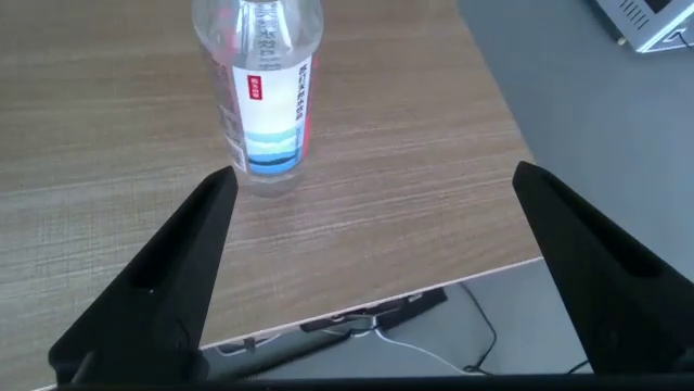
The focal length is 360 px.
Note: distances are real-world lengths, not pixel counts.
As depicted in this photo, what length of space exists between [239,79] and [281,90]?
19 millimetres

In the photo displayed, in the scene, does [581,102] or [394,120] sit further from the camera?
[581,102]

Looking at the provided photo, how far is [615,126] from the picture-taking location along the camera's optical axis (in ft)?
5.061

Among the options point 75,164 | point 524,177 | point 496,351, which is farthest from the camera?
point 496,351

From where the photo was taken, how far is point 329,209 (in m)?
0.292

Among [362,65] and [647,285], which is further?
[362,65]

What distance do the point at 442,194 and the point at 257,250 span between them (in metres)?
0.167

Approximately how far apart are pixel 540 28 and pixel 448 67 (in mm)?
1681

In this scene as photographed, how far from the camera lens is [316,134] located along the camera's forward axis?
315 mm

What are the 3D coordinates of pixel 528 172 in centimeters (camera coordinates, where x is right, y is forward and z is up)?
(5.8, 11.3, 0.6)

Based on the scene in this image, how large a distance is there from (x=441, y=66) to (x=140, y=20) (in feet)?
0.983

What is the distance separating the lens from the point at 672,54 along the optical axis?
69.13 inches

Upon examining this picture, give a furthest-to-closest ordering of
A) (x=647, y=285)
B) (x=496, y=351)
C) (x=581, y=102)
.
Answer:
(x=581, y=102)
(x=496, y=351)
(x=647, y=285)

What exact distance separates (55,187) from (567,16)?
218.3 centimetres

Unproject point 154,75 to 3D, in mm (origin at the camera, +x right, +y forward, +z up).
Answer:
(-170, 307, 101)

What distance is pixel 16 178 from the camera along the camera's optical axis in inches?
9.95

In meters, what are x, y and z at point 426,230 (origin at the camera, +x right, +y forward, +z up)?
(0.067, 0.302, -0.034)

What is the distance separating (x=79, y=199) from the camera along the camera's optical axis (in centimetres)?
25.6

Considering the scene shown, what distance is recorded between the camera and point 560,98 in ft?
5.088

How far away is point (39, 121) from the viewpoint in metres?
0.272

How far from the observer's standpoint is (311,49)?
15.3cm

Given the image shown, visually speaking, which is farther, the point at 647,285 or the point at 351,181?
the point at 351,181

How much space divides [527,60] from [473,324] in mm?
1210
